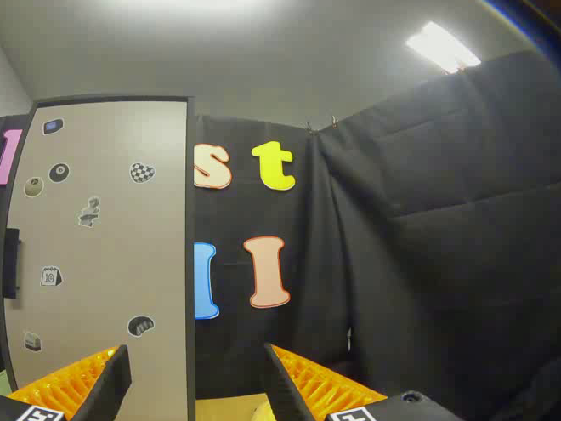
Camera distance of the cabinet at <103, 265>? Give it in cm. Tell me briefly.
From where the picture was taken, the cabinet at <103, 265> is about 38.1 cm away.
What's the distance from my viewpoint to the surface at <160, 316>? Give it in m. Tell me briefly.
Relative to the camera, the surface at <160, 316> sits at a depth of 0.393 m.
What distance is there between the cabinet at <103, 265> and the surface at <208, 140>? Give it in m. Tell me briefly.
Going straight from the cabinet at <103, 265> to the surface at <208, 140> covers 0.978 m.
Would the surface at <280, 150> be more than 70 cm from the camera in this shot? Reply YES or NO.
YES.
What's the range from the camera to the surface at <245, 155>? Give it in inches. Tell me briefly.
From the viewpoint of this photo, the surface at <245, 155> is 49.8 in away.
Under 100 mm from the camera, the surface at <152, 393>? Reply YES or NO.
NO.
